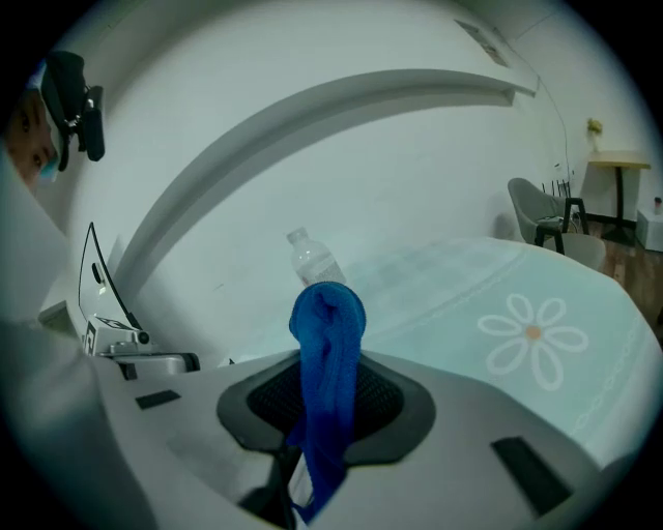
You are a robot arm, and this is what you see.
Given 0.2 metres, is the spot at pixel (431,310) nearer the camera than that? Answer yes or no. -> No.
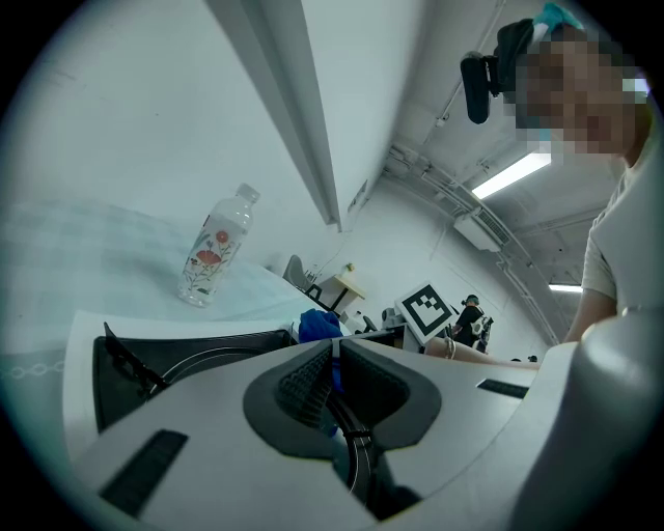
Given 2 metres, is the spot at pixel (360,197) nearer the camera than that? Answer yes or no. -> No.
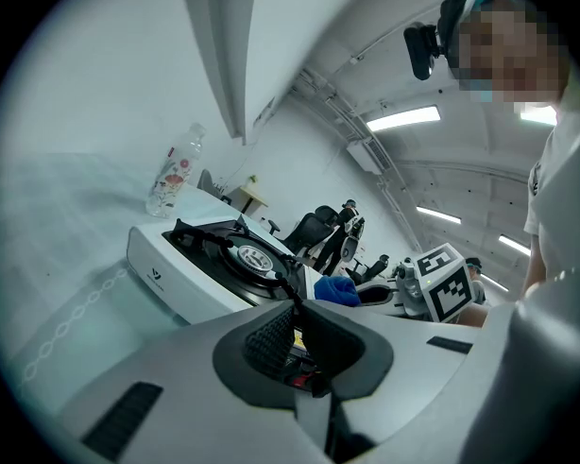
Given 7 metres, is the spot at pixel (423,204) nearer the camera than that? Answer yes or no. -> Yes.
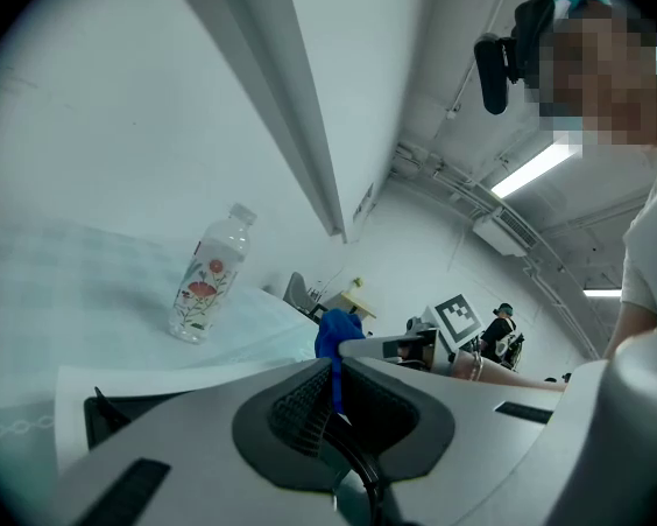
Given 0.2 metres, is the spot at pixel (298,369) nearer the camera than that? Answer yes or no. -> Yes.
